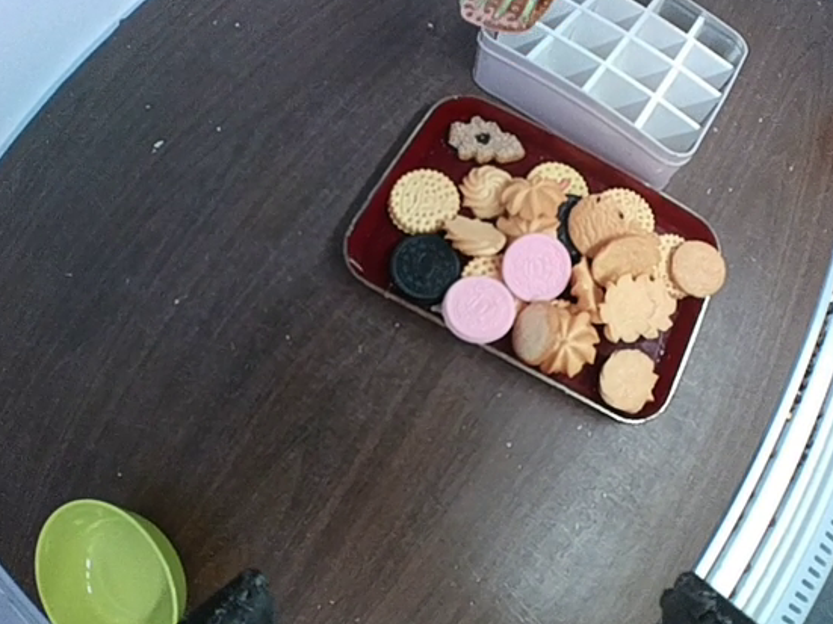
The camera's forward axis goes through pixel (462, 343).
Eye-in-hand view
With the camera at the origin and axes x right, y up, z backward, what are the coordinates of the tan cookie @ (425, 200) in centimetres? [-2.6, 9.7, -33.5]
